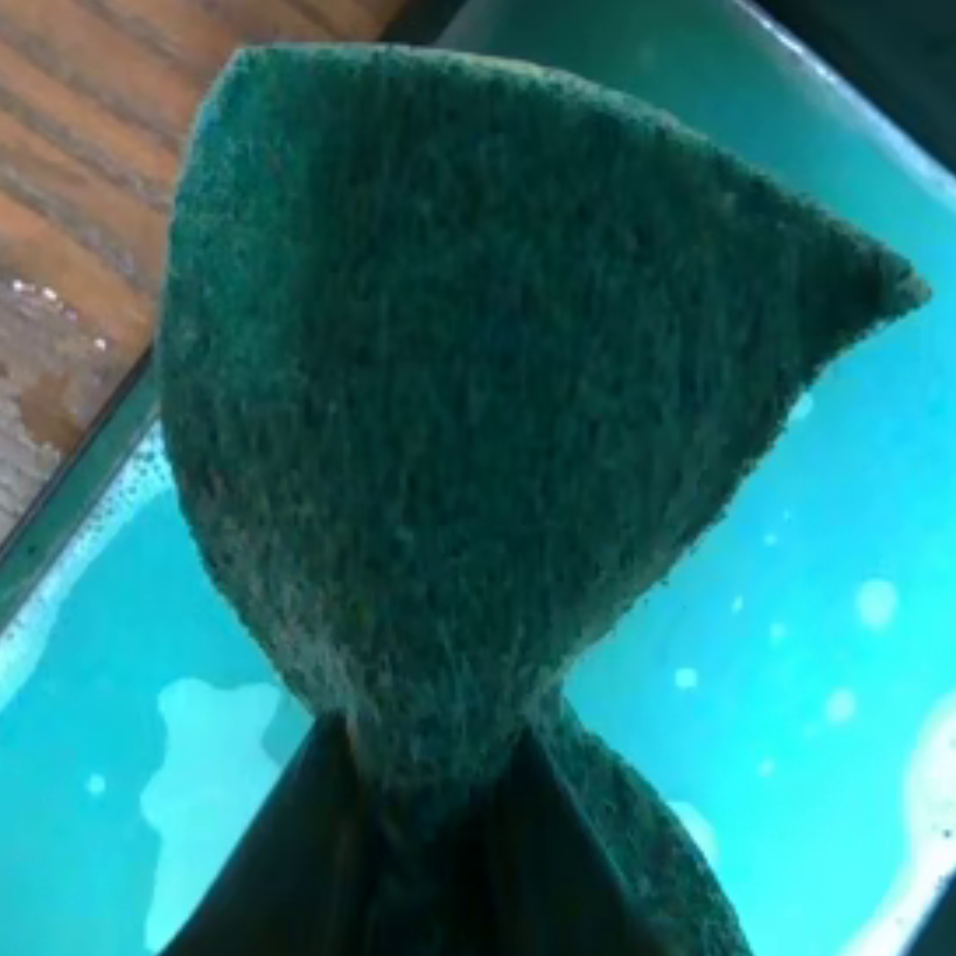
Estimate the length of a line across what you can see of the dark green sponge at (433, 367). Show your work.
Real span ~ 5.0 cm
Edges: (245, 617), (634, 103)
Apparent span = sqrt((634 - 245)**2 + (617 - 103)**2) = 645 px
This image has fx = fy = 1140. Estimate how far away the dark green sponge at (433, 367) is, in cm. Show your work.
Depth = focal length * real span / apparent span = 1140 * 5.0 / 645 = 8.8 cm
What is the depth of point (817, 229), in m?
0.090
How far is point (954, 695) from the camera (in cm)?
21.8
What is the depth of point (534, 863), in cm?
6.8
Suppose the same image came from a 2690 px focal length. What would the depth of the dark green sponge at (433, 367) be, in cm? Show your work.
Depth = focal length * real span / apparent span = 2690 * 5.0 / 645 = 20.9 cm
